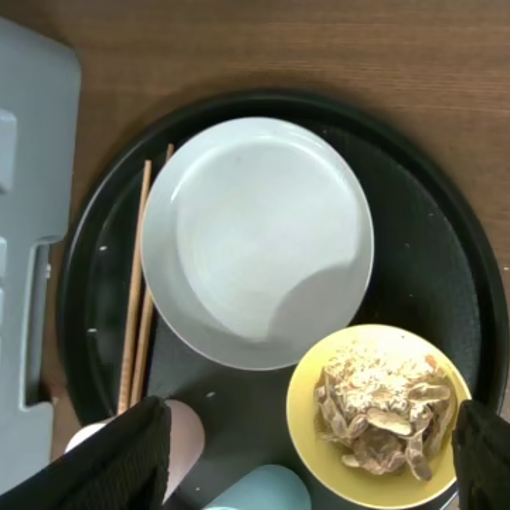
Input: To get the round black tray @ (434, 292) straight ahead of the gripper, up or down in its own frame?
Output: down
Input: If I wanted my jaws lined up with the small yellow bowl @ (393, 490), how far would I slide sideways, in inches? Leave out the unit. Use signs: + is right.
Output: 2.1
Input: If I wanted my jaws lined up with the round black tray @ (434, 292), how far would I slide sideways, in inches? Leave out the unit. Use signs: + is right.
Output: 3.4
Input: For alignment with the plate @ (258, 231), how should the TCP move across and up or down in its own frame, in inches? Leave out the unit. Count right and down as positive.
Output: (-1.6, 2.4)
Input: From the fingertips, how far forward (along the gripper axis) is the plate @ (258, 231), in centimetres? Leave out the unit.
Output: 26.2
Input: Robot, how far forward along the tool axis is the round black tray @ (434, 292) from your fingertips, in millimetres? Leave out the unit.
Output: 212
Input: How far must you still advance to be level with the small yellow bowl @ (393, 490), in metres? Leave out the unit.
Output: 0.135
